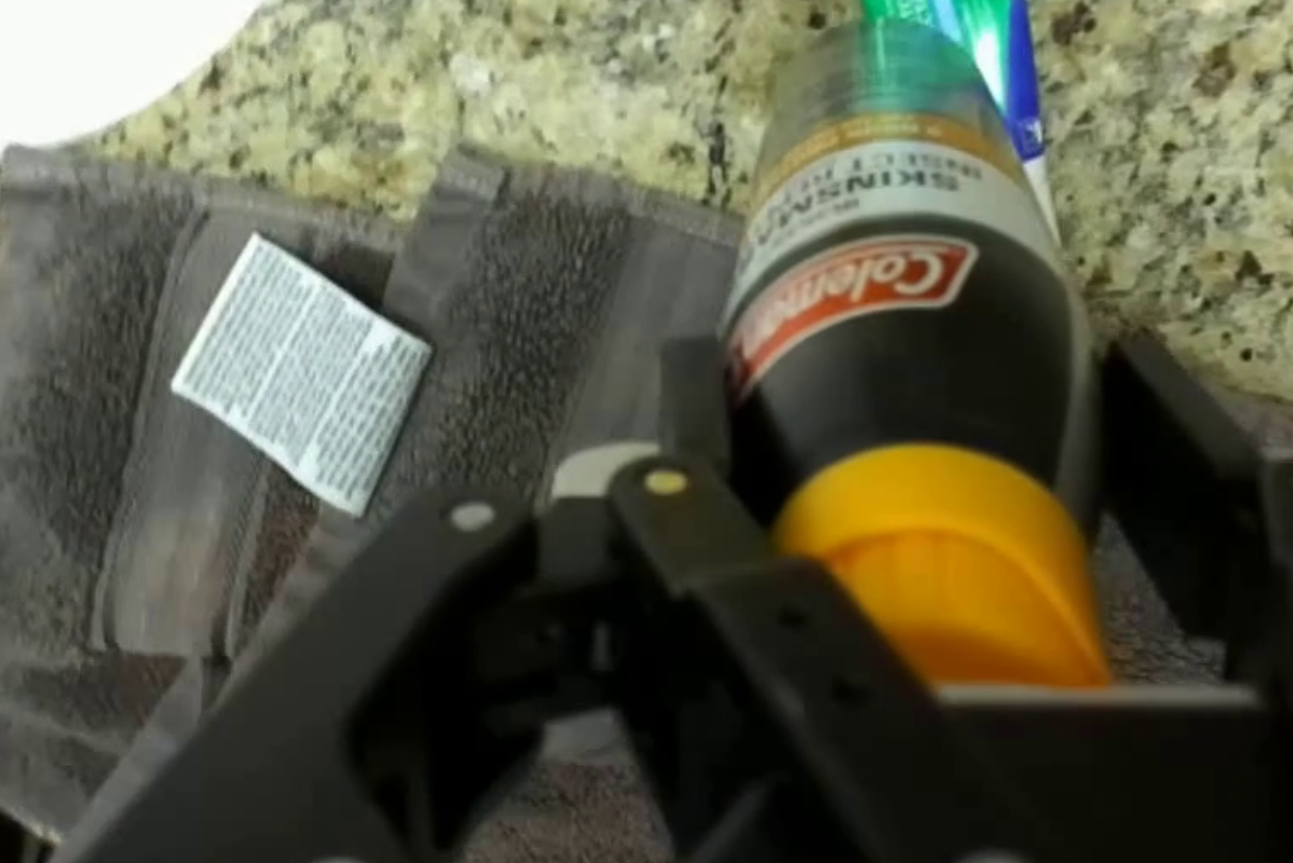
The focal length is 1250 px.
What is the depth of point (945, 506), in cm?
12.1
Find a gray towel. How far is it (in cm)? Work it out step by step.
Location: (106, 518)
Edges: (85, 648), (204, 179)
Apparent size = √((204 - 85)² + (648 - 179)²) = 484 px
Actual size ≈ 12.8 cm
Depth = focal length × actual size / apparent size = 1250 × 12.8 / 484 = 33.1 cm
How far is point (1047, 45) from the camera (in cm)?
29.7
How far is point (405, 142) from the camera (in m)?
0.320
